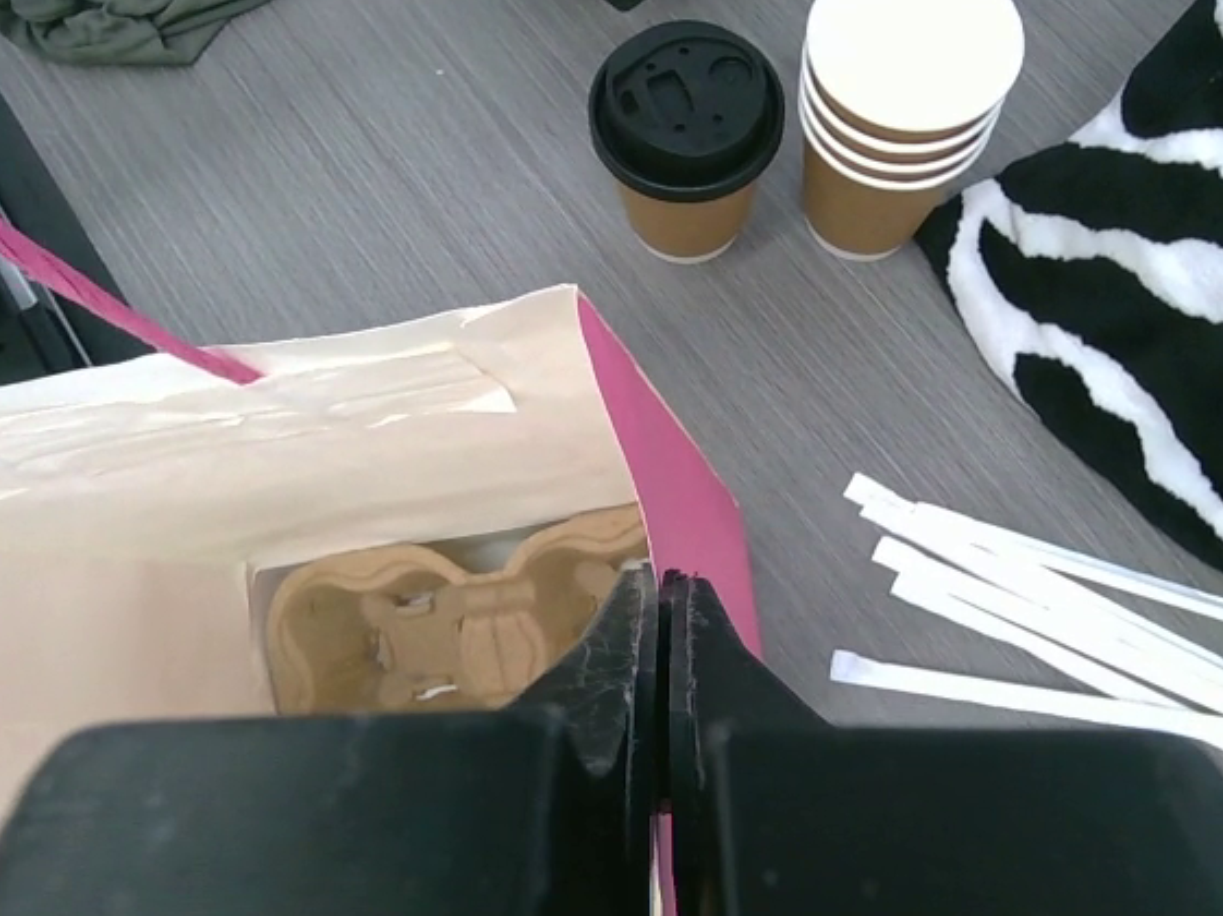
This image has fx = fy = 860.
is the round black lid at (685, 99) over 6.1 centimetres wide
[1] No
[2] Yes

2

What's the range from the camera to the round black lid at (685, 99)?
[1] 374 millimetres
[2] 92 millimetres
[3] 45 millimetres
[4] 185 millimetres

1

